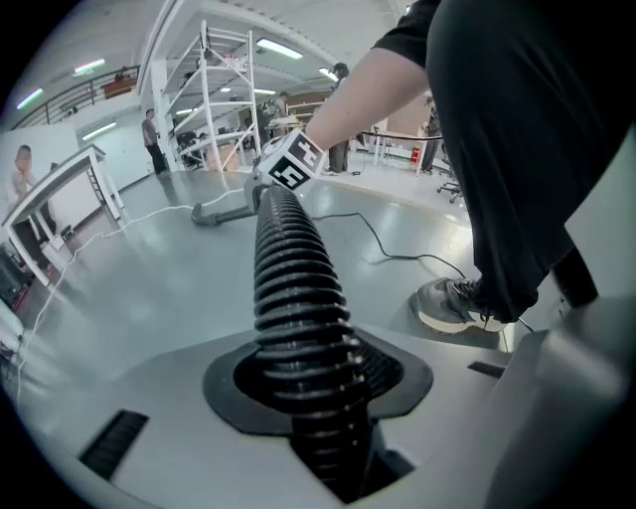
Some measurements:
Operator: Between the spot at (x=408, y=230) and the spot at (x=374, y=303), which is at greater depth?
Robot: the spot at (x=408, y=230)
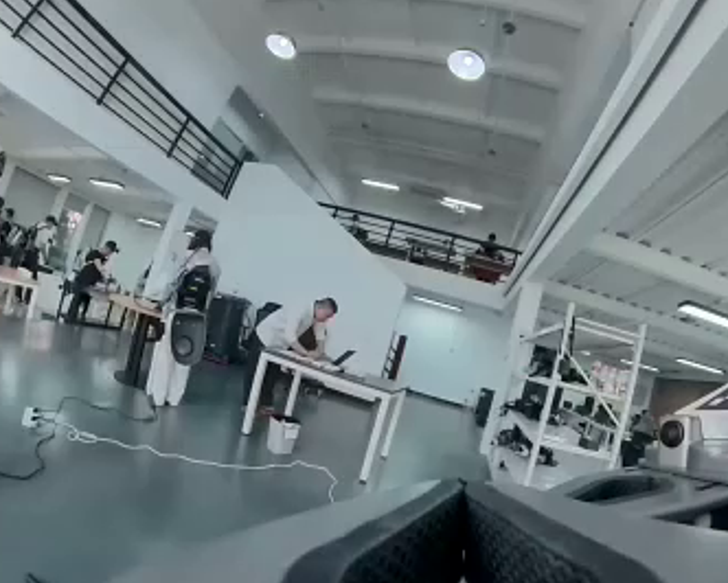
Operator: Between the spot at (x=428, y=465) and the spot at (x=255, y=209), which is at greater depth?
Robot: the spot at (x=255, y=209)
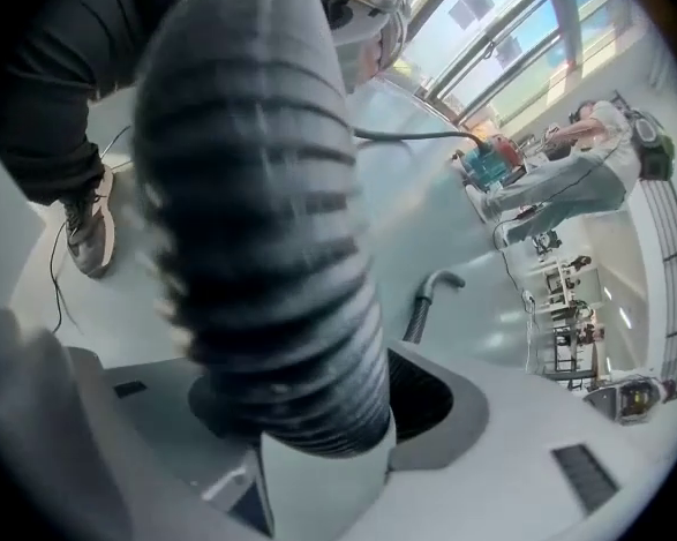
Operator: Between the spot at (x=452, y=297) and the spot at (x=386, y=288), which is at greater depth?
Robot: the spot at (x=452, y=297)
